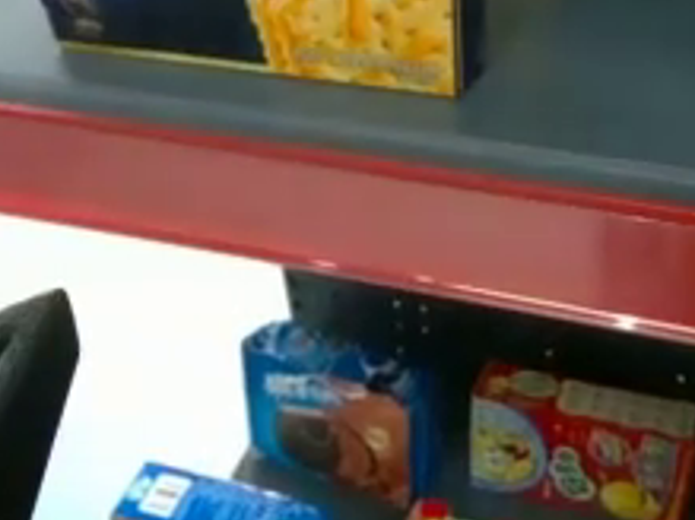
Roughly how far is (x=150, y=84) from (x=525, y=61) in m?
0.128

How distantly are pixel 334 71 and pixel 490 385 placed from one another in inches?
12.57

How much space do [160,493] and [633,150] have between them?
37.6cm

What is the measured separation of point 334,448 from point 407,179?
37.5 centimetres

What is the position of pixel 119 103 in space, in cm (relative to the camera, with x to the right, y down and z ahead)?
(-7.6, -5.1, 35.9)

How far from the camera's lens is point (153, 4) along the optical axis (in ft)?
1.207

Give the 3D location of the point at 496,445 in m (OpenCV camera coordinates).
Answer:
(0.094, 0.118, 0.647)

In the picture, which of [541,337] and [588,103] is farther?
[541,337]

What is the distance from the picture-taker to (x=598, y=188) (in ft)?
1.028

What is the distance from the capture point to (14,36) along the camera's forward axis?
398 millimetres

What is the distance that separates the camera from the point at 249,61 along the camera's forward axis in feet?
1.205

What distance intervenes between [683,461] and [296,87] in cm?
37.1

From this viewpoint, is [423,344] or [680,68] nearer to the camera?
[680,68]

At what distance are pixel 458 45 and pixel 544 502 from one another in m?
0.396

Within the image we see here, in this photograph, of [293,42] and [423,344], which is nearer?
[293,42]

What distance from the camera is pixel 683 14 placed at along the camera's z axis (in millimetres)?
380

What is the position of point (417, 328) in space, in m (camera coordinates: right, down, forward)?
(0.046, 0.046, 0.688)

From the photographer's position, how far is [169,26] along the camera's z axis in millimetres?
370

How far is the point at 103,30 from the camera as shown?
15.02 inches

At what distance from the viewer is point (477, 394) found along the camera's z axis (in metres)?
0.635

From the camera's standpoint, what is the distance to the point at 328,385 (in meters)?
0.651
